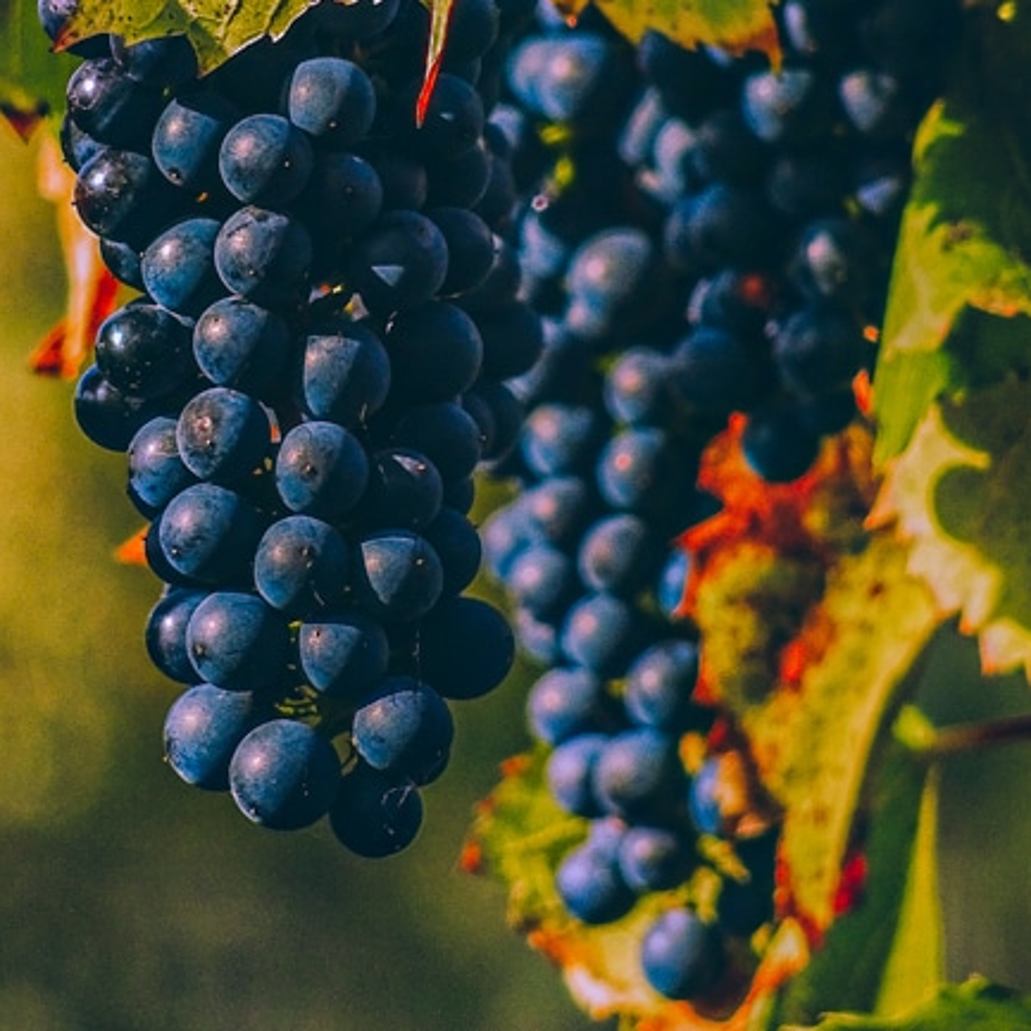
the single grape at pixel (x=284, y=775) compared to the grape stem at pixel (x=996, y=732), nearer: the single grape
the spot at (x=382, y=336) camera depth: 38.0 centimetres
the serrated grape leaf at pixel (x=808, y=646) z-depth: 45.6 centimetres
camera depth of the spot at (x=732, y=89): 44.8 centimetres
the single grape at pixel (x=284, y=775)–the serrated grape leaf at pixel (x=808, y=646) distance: 11.9 centimetres
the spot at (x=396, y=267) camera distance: 37.3 centimetres
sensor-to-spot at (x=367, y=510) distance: 37.3 centimetres
